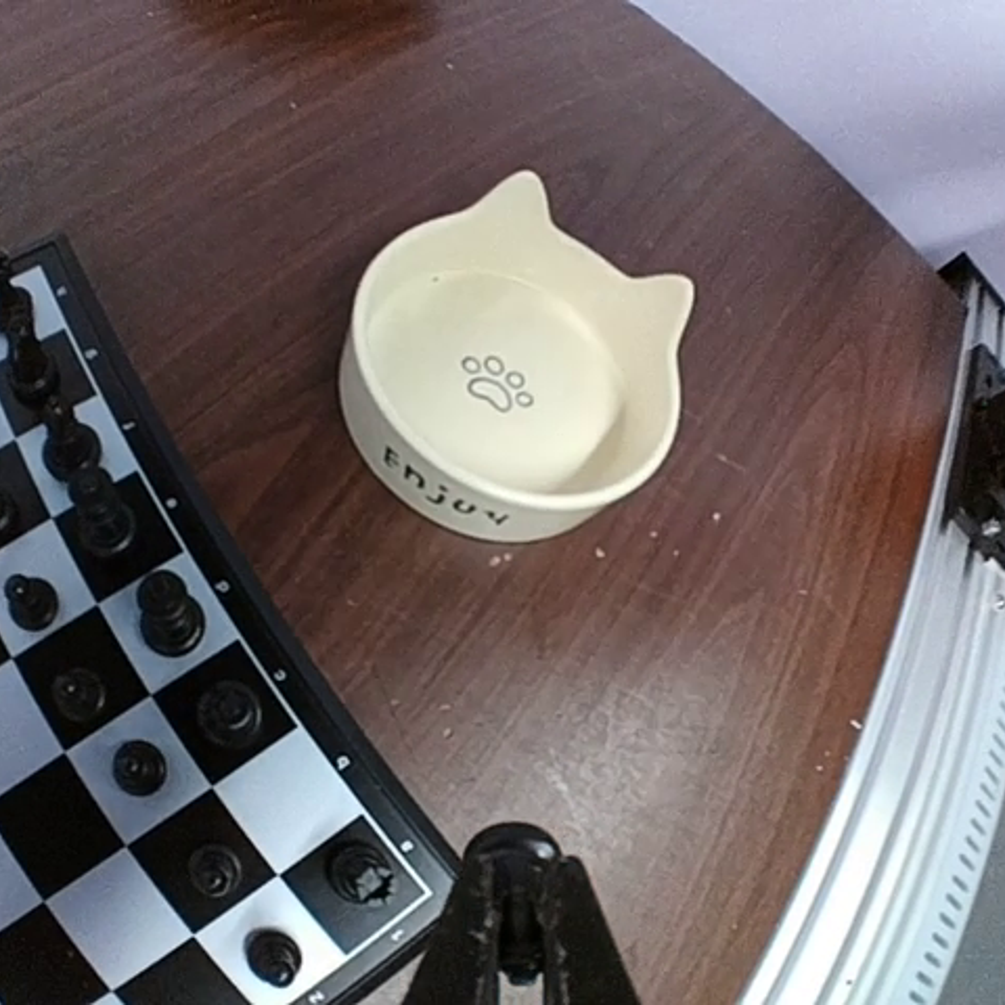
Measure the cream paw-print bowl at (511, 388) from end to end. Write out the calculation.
Actual size ≈ 12.4 cm
Edge pixels: (367, 268), (656, 466)
Size in pixels = √((656 − 367)² + (466 − 268)²) = 350 px
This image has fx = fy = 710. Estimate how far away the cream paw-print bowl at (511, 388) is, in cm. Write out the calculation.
Distance = focal length × actual size / size in pixels = 710 × 12.4 / 350 = 25.2 cm
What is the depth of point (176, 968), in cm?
15.5
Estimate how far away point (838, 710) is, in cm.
29.2
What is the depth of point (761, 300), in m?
0.374
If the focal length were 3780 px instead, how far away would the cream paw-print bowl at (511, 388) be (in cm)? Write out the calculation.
Distance = focal length × actual size / size in pixels = 3780 × 12.4 / 350 = 133.9 cm
